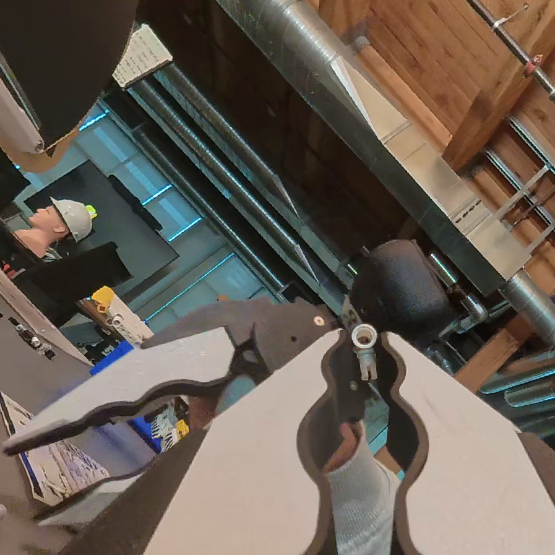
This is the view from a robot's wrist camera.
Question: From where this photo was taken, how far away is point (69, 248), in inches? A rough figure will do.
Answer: About 144 in

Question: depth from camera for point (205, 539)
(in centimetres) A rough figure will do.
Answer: About 7 cm

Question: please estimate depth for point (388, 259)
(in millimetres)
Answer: About 204 mm

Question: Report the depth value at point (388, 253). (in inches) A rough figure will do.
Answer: About 8 in

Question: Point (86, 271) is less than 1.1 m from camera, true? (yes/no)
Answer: No

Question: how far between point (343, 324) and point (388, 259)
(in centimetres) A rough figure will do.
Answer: About 8 cm

